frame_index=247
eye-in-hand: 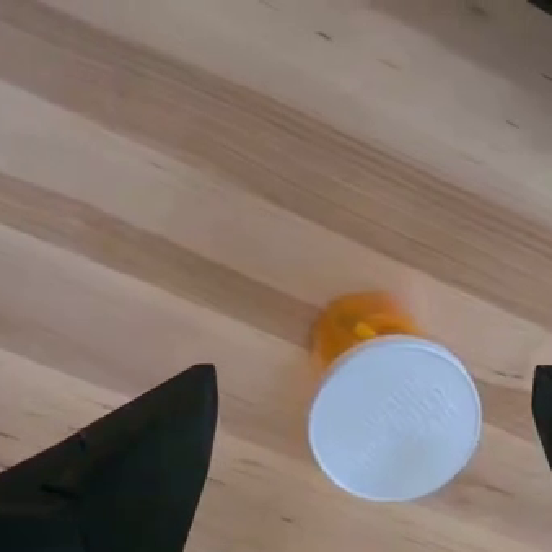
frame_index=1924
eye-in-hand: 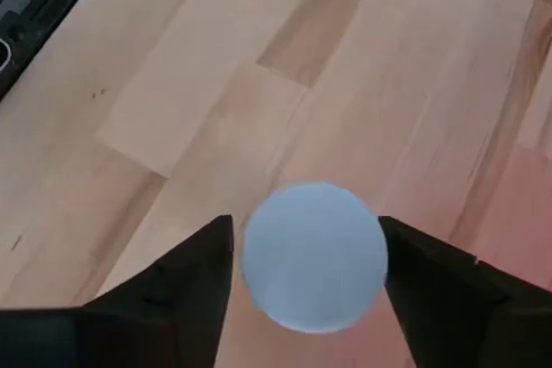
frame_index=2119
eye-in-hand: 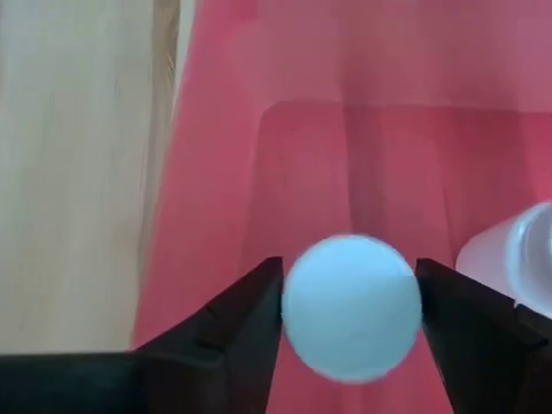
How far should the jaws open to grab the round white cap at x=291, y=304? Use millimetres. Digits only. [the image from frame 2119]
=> 35
